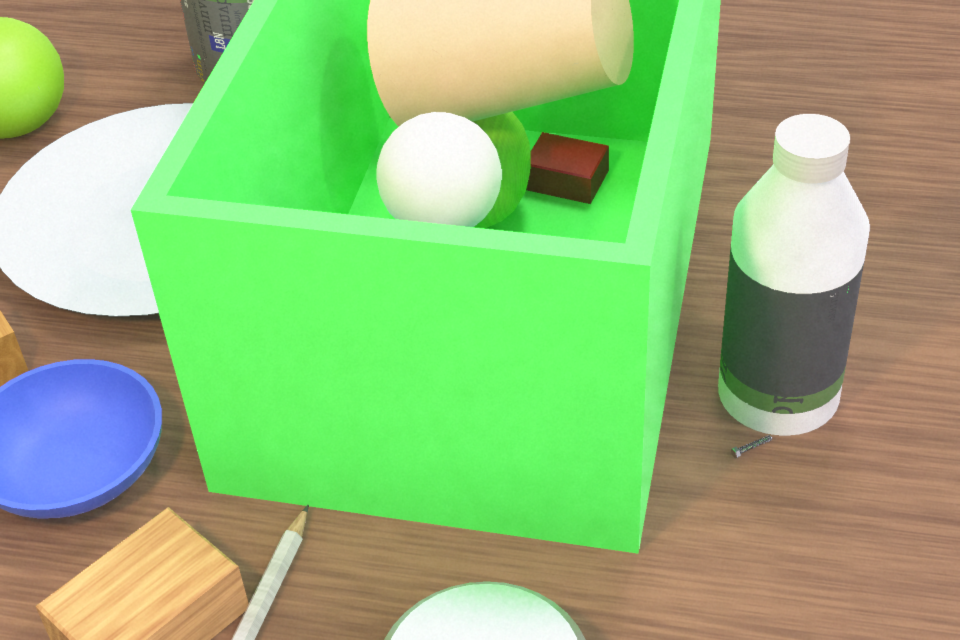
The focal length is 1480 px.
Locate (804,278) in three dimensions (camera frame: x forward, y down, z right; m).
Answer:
(0.624, -0.017, 0.137)

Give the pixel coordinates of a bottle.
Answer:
(793, 283)

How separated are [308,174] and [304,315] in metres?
0.171

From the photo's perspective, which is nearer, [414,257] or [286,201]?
[414,257]

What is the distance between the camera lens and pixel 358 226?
21.81 inches

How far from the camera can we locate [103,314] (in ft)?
2.466

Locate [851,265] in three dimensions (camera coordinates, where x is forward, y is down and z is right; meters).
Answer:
(0.627, -0.023, 0.157)

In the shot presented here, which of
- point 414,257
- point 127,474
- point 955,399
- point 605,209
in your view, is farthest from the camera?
point 605,209

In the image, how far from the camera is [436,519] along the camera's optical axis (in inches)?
26.11

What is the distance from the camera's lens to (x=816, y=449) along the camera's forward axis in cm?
68.6

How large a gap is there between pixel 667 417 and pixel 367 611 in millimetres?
173

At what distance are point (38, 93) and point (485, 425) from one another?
1.311ft

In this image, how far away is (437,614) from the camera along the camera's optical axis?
1.933 ft

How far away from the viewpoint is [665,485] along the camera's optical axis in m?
0.675

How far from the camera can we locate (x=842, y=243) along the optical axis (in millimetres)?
619

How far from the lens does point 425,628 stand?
58.5cm

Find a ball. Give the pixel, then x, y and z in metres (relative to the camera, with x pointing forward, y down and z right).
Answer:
(439,171), at (0.647, -0.065, -0.018)

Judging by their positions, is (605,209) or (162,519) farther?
(605,209)

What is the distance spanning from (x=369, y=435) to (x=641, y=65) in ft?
0.982
